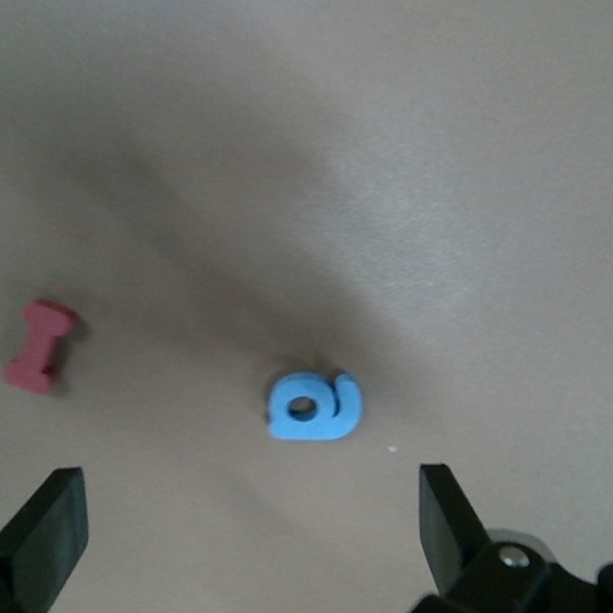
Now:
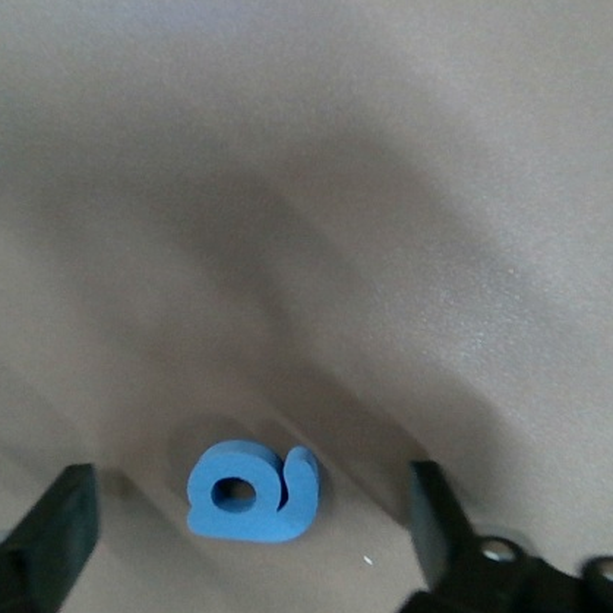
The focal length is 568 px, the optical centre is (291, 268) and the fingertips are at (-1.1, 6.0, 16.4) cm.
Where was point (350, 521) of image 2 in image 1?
[381, 422]
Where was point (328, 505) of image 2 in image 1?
[367, 411]
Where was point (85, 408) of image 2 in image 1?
[190, 358]
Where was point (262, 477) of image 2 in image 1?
[321, 394]
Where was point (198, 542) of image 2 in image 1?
[279, 443]
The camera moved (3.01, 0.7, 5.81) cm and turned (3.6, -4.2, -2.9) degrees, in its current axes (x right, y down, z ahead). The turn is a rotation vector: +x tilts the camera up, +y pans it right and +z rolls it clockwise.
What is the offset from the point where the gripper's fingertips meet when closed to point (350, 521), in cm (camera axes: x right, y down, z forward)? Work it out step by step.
Match in image 1: (381, 422)
Lens distortion: small
Corrected for the turn = (381, 422) rotated by (-3.6, 4.2, 2.9) degrees = (417, 469)
Disparity in x = 417 - 350 = 67 px
Pixels from centre = 417 - 291 = 126 px
Depth = (focal length * move right - pixels from centre * move ahead) / disparity = (568 * 3.01 - 126 * 5.81) / 67 = (1709.68 - 732.06) / 67 = 977.62 / 67 = 14.6 cm
Right of the camera = (x - centre x) * depth / focal length = (350 - 291) * 14.6 / 568 = 1.5 cm
Down from the camera = (y - centre y) * depth / focal length = (521 - 268) * 14.6 / 568 = 6.5 cm
Offset = (right, down, depth) - fingertips = (1.5, 6.5, 14.6) - (-1.1, 6.0, 16.4) = (2.6, 0.5, -1.8) cm
Between the fingers? maybe
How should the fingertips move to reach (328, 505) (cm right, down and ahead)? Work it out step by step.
Match in image 1: (367, 411)
Lens distortion: small
Corrected for the turn = (367, 411) rotated by (-3.6, 4.2, 2.9) degrees = (403, 457)
Disparity in x = 403 - 328 = 75 px
Pixels from centre = 403 - 291 = 112 px
Depth = (focal length * move right - pixels from centre * move ahead) / disparity = (568 * 3.01 - 112 * 5.81) / 75 = (1709.68 - 650.72) / 75 = 1058.96 / 75 = 14.1 cm
Right of the camera = (x - centre x) * depth / focal length = (328 - 291) * 14.1 / 568 = 0.9 cm
Down from the camera = (y - centre y) * depth / focal length = (505 - 268) * 14.1 / 568 = 5.9 cm
Offset = (right, down, depth) - fingertips = (0.9, 5.9, 14.1) - (-1.1, 6.0, 16.4) = (2.0, -0.1, -2.3) cm
Between the fingers? yes
